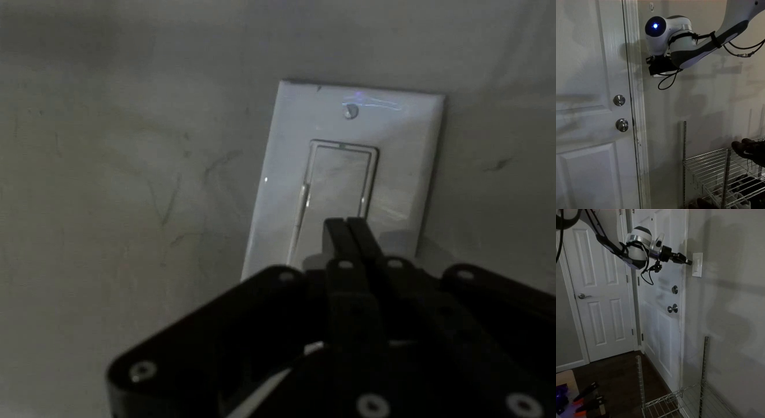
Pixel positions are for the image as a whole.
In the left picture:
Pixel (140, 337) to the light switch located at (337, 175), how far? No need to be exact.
6 inches

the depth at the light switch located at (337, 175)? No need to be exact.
8 inches

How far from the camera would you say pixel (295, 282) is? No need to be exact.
5 inches

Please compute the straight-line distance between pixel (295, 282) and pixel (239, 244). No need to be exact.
4 inches

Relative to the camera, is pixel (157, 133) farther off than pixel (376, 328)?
yes

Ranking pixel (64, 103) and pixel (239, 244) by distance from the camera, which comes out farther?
pixel (64, 103)

